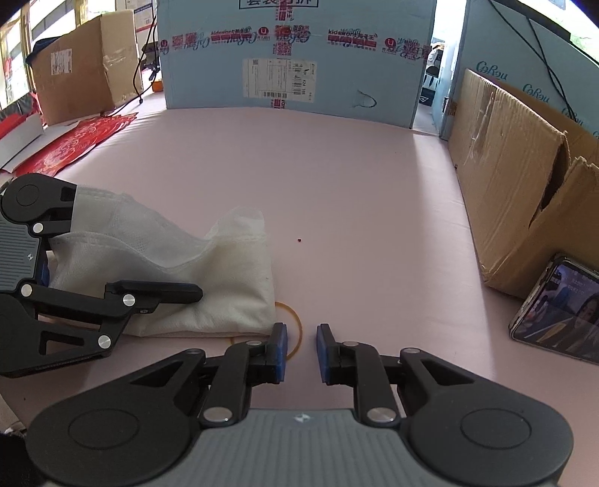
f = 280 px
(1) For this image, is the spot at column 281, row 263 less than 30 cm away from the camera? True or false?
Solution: true
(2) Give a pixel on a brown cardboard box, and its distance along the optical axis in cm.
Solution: column 516, row 195, 15.1 cm
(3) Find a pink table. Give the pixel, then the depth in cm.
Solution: column 355, row 210, 24.9 cm
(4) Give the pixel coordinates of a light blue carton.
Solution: column 295, row 56
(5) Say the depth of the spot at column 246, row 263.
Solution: About 16.6 cm.
